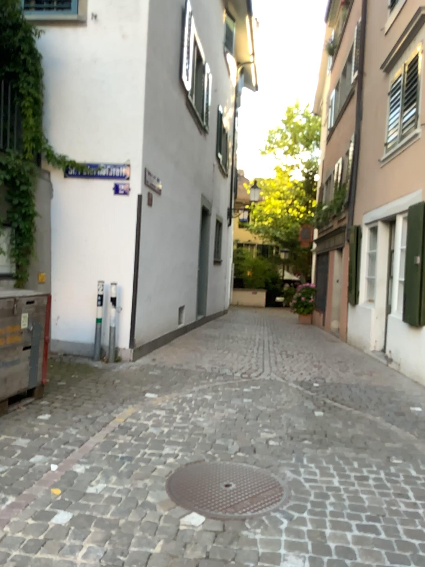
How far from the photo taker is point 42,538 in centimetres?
211

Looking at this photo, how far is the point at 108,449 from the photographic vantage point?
3.14m

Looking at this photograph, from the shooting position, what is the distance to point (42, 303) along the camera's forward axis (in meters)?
4.03

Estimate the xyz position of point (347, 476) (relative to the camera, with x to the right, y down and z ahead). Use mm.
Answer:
(846, 1238, 2906)

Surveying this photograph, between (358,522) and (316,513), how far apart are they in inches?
8.3

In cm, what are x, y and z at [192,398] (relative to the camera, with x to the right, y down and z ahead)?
(-18, 117, 449)

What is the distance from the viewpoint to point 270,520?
7.74 ft

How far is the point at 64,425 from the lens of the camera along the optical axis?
11.7 feet

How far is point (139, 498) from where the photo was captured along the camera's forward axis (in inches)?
98.9

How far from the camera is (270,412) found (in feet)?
13.7

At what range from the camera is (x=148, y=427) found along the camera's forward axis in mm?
3611

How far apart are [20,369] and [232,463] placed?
1.96 m

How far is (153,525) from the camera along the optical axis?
2.26 metres

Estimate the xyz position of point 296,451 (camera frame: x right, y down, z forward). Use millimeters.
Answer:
(598, 1227, 3283)

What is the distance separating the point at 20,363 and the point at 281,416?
2.26 m
